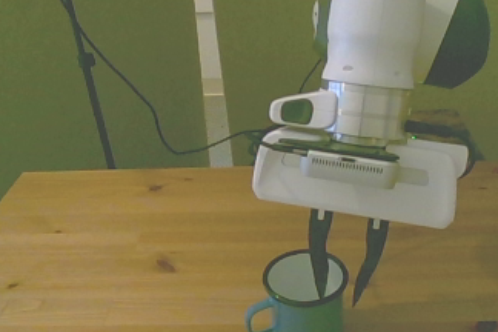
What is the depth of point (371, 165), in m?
0.569
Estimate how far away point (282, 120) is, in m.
0.563
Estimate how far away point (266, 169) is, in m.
0.592
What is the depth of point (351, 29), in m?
0.520
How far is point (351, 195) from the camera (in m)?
0.577
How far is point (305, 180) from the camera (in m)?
0.585
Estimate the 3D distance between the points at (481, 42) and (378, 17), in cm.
14.5
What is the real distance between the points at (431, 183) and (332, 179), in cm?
9.3
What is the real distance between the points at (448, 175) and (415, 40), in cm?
12.5
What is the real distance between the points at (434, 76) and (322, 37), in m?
0.125
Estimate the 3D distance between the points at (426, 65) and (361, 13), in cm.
12.4
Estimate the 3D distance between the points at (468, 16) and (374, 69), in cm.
14.1
